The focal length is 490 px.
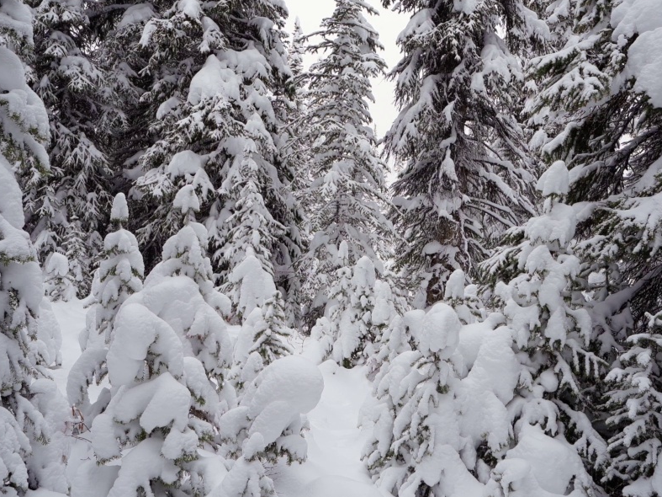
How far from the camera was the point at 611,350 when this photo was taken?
6.06 m

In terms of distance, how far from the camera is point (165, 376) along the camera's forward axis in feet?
13.1

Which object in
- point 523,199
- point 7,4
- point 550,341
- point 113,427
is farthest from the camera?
point 523,199

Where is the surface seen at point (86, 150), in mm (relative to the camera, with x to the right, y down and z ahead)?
(-7740, -3133, 15710)

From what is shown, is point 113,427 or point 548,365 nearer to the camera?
point 113,427

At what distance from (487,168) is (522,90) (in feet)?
7.00

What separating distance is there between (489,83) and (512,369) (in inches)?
301

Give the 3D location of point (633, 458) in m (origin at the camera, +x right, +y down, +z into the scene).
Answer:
(3.38, 2.33, 5.34)

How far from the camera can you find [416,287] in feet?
41.7

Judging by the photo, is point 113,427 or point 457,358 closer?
point 113,427

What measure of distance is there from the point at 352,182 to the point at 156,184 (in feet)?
17.6

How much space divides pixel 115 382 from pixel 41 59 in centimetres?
1556

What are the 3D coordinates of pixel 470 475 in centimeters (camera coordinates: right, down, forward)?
(175, 282, 607)

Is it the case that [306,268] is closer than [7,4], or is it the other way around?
[7,4]

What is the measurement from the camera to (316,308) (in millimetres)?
15330

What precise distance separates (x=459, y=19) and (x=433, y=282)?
6.27 m

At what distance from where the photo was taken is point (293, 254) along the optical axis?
53.9ft

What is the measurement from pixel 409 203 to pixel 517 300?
6532mm

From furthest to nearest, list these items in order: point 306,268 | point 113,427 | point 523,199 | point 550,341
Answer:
point 306,268 > point 523,199 > point 550,341 > point 113,427

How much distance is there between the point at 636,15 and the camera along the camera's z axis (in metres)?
5.29

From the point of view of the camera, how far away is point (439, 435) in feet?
20.0

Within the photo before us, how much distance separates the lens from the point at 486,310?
8.29 meters

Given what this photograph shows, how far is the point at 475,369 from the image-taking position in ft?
20.5
